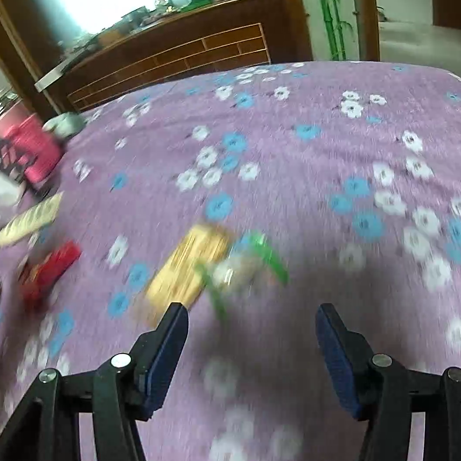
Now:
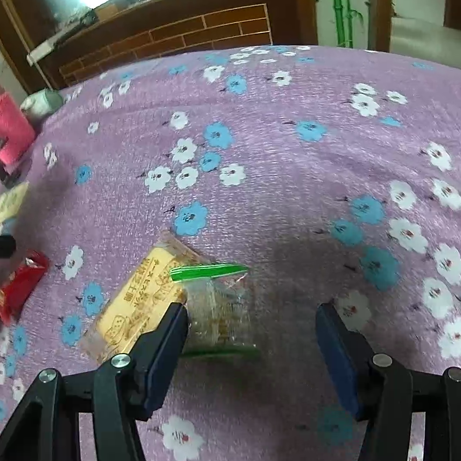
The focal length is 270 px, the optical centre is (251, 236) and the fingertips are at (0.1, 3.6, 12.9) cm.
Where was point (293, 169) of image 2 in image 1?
[296, 162]
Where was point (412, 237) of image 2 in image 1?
[393, 203]
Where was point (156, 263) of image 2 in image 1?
[193, 240]
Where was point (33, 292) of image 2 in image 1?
[78, 280]
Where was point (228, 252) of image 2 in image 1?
[250, 228]
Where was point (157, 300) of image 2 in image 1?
[196, 270]
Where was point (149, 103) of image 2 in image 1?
[170, 120]
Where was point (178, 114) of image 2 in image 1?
[198, 128]
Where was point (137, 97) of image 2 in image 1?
[158, 116]
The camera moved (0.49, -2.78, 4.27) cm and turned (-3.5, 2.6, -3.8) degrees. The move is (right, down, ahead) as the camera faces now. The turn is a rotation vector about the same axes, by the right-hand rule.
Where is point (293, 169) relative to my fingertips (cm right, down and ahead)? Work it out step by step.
Same point in image 1: (296, 162)
Lens distortion: small
Without the rotation = (296, 162) rotated by (3.5, -2.6, 3.8) degrees = (290, 147)
Parallax in y = 147 - 169 = -22 px
Pixels from centre = 147 - 236 = -89 px
Depth = (focal length * move down - pixels from centre * move ahead) / parallax = (270 * (-2.78) - (-89) * 4.27) / (-22) = (-750.6 - (-380.03)) / (-22) = -370.57 / (-22) = 16.8 cm
Right of the camera ~ 2.7 cm
Down from the camera ~ -4.4 cm
Offset = (right, down, depth) - fingertips = (2.7, -4.4, 16.8) - (0.1, 3.6, 12.9) = (2.6, -8.0, 3.9) cm
Between the fingers? no
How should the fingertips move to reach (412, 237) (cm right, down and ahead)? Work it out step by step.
Same point in image 1: (393, 203)
Lens distortion: too large to triangulate
Depth ~ 12.8 cm
Right of the camera ~ 8.8 cm
Down from the camera ~ 0.0 cm
Offset = (right, down, depth) - fingertips = (8.8, 0.0, 12.8) - (0.1, 3.6, 12.9) = (8.7, -3.6, -0.1) cm
Between the fingers? no
